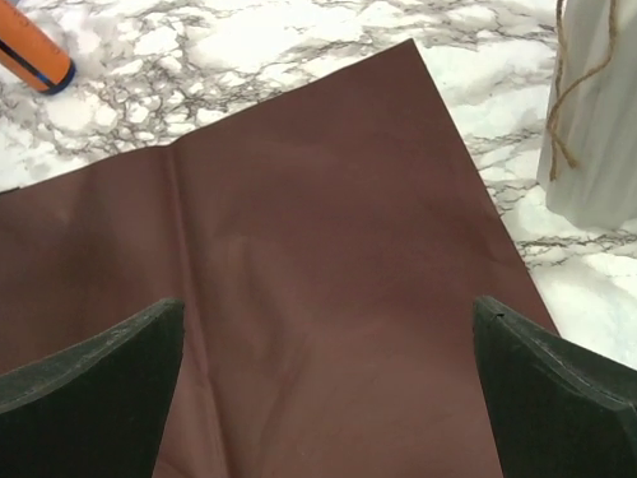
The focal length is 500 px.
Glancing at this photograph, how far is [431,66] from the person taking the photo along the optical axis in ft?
1.466

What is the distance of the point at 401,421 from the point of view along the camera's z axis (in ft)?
1.125

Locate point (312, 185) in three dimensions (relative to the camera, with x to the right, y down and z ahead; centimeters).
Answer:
(-0.5, -4.6, 43.7)

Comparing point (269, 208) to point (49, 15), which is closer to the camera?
point (269, 208)

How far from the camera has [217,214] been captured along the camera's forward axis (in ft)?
1.501

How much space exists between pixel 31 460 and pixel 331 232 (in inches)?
13.45

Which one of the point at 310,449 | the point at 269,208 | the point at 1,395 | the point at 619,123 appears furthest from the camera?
the point at 269,208

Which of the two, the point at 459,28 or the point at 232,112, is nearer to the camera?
the point at 459,28

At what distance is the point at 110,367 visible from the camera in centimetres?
10.5

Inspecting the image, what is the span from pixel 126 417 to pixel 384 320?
277mm

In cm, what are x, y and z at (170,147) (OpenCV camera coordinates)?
(-14.7, -9.1, 50.6)

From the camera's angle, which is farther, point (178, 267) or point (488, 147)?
point (178, 267)

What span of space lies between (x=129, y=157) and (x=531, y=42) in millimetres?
399

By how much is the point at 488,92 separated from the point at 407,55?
0.086 metres

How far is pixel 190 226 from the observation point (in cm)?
46.2

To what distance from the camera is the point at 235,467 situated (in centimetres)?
36.7

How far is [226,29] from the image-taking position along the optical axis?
0.547 meters

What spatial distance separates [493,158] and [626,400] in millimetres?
350

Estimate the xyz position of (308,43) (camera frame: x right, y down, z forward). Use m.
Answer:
(-0.009, -0.195, 0.502)

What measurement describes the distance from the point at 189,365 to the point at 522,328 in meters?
0.347

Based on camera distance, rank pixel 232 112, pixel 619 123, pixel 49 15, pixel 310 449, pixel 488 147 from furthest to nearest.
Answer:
pixel 49 15 → pixel 232 112 → pixel 488 147 → pixel 310 449 → pixel 619 123

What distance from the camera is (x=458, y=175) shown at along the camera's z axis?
0.398 metres

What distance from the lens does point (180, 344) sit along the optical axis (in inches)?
5.85
